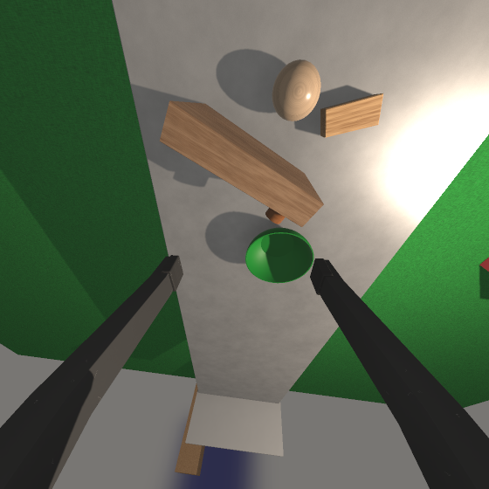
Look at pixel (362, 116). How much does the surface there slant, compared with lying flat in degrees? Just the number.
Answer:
0
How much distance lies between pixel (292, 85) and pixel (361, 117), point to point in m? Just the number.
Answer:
0.103
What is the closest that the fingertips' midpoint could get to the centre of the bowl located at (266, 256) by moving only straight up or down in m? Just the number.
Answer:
0.148
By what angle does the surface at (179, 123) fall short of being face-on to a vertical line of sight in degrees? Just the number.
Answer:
0
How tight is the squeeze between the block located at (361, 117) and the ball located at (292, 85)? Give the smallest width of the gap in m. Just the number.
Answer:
0.015
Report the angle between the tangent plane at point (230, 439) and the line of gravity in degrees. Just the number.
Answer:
0
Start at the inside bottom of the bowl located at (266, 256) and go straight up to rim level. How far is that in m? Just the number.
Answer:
0.052
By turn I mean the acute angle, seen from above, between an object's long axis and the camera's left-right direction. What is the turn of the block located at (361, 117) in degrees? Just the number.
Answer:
13
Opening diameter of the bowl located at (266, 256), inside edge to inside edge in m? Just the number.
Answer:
0.125
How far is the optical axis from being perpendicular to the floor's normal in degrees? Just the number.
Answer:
53
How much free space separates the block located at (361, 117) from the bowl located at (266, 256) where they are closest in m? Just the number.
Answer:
0.144
